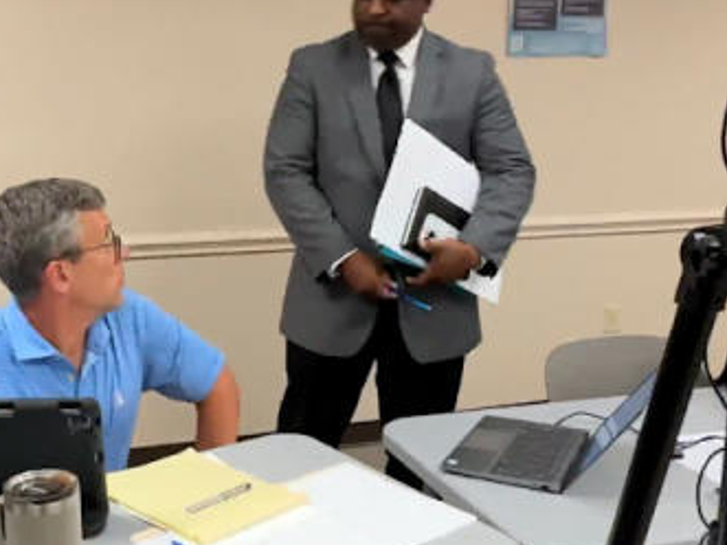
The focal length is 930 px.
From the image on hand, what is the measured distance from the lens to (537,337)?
3844 millimetres

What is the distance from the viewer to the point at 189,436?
3316 mm

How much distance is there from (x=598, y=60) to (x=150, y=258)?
190cm

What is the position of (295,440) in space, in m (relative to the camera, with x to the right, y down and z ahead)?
(-0.12, 0.29, 1.56)

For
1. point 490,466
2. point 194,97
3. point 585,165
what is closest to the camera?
point 490,466

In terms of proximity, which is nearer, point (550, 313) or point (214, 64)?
point (214, 64)

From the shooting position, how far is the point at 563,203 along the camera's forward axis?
3.79 meters

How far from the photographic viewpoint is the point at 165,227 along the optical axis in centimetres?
314

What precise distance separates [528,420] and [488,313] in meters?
1.96

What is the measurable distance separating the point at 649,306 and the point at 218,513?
313 cm

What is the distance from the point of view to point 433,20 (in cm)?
342

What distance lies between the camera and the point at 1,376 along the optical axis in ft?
4.58

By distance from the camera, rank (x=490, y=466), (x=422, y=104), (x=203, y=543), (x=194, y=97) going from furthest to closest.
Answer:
(x=194, y=97)
(x=422, y=104)
(x=490, y=466)
(x=203, y=543)

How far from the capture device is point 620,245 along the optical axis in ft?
12.9

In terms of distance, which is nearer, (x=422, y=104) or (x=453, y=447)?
(x=453, y=447)

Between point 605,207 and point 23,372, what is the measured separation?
2920 millimetres

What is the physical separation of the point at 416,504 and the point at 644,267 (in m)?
2.91

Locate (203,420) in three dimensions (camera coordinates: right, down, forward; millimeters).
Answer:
(-299, 274, 1675)

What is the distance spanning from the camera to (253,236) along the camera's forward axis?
326 cm

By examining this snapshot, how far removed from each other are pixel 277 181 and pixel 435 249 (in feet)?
1.41

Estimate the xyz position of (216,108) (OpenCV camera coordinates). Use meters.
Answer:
(-0.51, -0.56, 3.15)

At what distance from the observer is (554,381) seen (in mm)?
2087

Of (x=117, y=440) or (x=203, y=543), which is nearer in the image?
(x=203, y=543)
